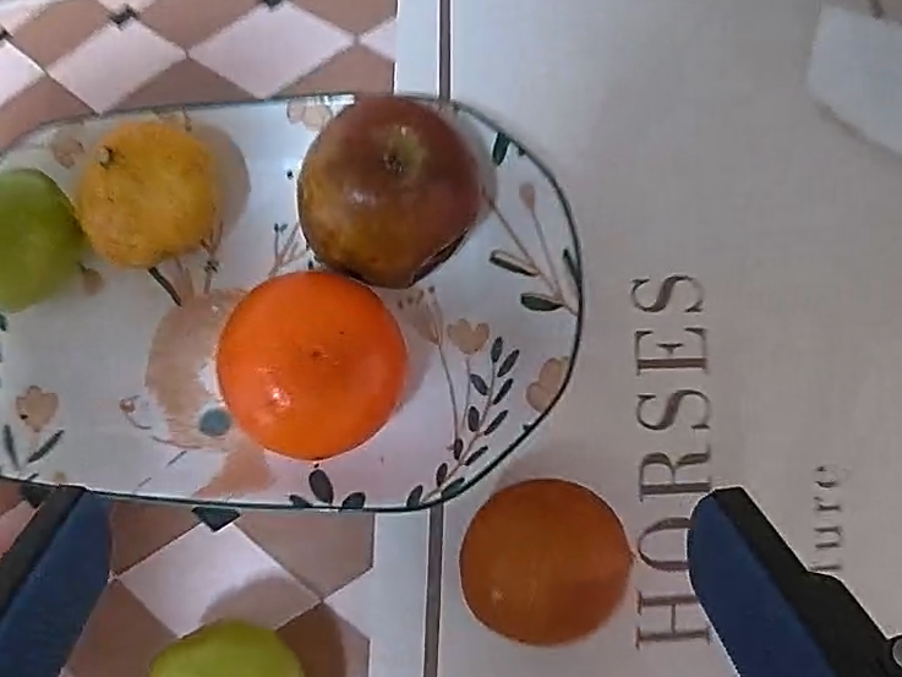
Imagine arms parked at each side of the frame. Which arm, right or left, would need to stretch less to reach the plate @ (98, 383)?
left
If the picture were flipped upside down, would the brown fruit @ (391, 190) be above the orange @ (310, 350)?
no
Which of the orange @ (310, 350) or the brown fruit @ (391, 190) sits with a smaller gap to the image's lower border?
the orange
Sliding the orange @ (310, 350) straight sideways out of the frame, which way is the longer trip, left or right?
right
Which half of the photo could you skip when looking for the orange @ (310, 350), left or right?
right
